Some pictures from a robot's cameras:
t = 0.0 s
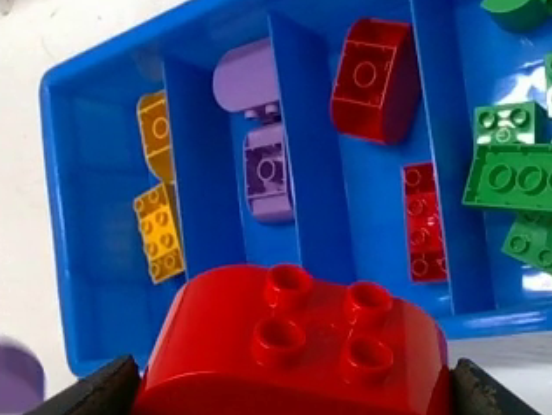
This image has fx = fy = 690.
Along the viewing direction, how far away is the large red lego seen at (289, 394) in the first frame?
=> 11.6 cm
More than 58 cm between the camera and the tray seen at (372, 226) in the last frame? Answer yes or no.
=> no
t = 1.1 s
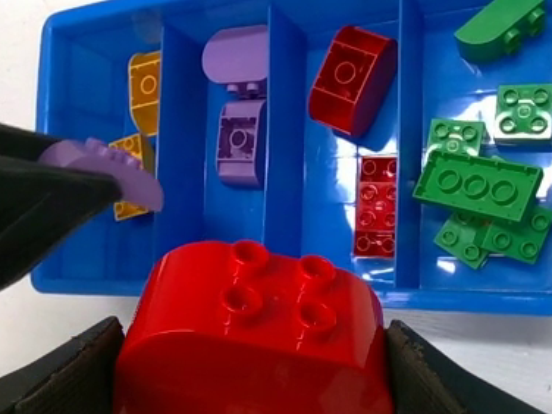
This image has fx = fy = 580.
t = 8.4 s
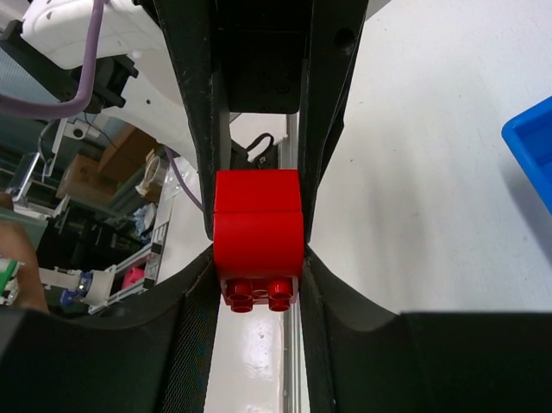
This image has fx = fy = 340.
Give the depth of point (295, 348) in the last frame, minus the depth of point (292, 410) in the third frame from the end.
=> 37.4 cm
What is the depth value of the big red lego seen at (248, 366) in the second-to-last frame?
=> 11.9 cm
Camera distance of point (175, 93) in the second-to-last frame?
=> 41.6 cm
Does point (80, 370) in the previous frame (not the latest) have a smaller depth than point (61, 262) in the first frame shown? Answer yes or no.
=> yes
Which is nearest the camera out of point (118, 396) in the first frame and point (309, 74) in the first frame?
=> point (118, 396) in the first frame
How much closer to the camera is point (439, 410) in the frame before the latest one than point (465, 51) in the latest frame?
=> 36.9 cm
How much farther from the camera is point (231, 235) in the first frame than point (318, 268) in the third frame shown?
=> 34.1 cm
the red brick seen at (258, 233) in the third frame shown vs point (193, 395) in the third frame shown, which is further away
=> the red brick seen at (258, 233) in the third frame shown
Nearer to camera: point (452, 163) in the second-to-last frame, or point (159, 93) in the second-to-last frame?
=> point (452, 163) in the second-to-last frame
